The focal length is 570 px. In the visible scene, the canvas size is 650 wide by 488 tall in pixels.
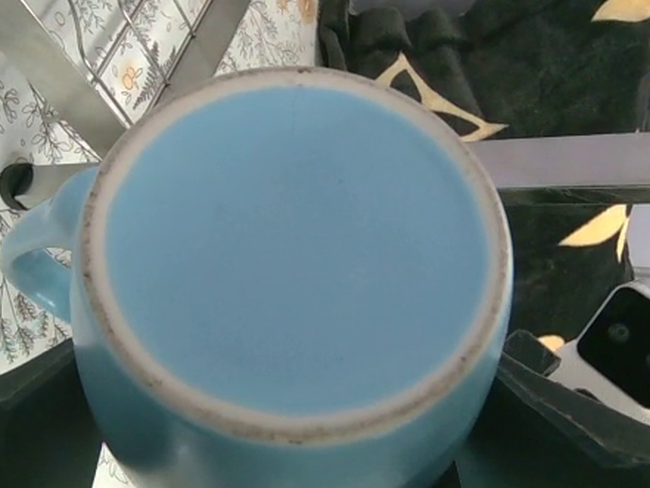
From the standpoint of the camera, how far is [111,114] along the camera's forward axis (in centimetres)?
22.6

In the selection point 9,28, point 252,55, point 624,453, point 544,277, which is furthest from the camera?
point 544,277

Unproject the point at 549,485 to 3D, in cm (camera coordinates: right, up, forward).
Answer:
(3.3, -3.6, 8.5)

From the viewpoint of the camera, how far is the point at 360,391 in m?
0.072

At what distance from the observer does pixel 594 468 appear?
0.072 m

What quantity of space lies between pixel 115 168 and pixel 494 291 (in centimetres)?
5.7

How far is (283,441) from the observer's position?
0.069 metres

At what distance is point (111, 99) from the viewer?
326 millimetres

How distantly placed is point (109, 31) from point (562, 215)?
0.447m

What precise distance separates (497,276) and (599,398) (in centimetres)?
19.9

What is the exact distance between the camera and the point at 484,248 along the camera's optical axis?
85 millimetres

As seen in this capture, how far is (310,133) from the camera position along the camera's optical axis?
0.090 metres

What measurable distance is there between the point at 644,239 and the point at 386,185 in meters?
0.961

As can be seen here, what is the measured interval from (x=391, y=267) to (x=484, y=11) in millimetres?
569

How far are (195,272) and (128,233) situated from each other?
1.1 centimetres

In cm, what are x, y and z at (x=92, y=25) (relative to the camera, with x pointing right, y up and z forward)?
(-12.9, 12.0, 31.1)

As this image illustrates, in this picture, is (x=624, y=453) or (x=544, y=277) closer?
(x=624, y=453)

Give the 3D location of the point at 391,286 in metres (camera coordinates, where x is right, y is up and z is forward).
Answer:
(0.009, -0.006, 0.080)

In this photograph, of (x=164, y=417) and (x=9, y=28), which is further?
(x=9, y=28)

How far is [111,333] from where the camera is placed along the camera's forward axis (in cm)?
7.2

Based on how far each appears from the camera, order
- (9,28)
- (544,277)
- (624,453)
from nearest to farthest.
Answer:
(624,453) → (9,28) → (544,277)

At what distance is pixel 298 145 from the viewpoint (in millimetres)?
89

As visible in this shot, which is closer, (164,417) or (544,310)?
(164,417)
